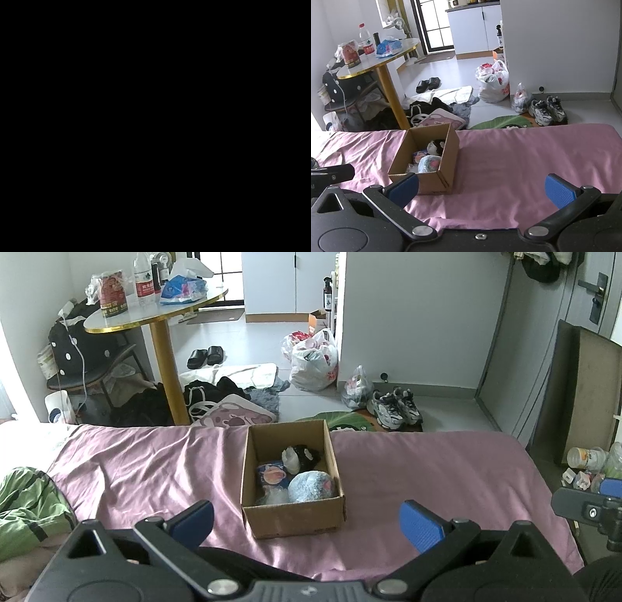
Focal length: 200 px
Between the blue-grey plush near (428, 163) and the black-and-white plush near (436, 145), which is nearer the lens?
blue-grey plush

what's the gap in depth from the pink bedsheet near (528, 158) to the spot at (571, 79)
Report lengths in cm.
83.1

How far away does the brown cardboard box near (449, 153) sit from the point where this was shot? Report lengths in cm.
50.9

